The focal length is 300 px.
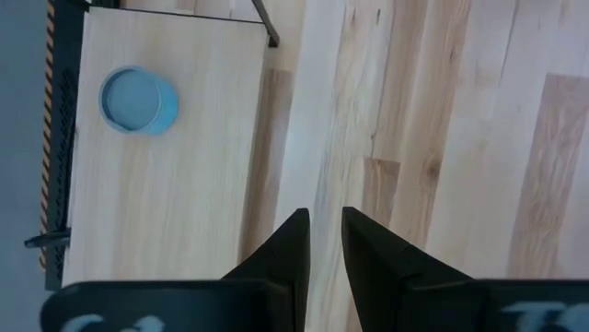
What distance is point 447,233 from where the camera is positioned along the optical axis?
0.332 metres

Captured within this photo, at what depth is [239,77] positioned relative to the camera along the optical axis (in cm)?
30.3

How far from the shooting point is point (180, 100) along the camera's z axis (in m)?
0.312

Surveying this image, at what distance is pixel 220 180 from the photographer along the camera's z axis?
31.2cm

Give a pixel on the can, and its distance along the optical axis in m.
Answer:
(136, 100), 0.289 m

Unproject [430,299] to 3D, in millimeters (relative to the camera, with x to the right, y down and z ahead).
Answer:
(21, 21, 48)

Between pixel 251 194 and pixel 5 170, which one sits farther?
pixel 5 170

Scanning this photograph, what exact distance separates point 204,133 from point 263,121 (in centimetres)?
7.1

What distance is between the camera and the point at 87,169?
12.98 inches

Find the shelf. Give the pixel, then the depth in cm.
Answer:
[184,184], 31.8 cm

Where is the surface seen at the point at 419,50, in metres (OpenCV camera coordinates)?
(0.133, -0.130, 0.324)

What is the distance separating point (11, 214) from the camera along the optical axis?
4.392 feet

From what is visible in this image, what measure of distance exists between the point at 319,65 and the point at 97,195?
0.290 m

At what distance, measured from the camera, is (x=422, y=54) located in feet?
1.061

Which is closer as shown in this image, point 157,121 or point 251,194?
point 157,121

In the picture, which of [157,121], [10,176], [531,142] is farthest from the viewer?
[10,176]

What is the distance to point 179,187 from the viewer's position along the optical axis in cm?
31.8

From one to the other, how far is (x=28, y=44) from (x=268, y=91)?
1.480 m

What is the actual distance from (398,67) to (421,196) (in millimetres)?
145
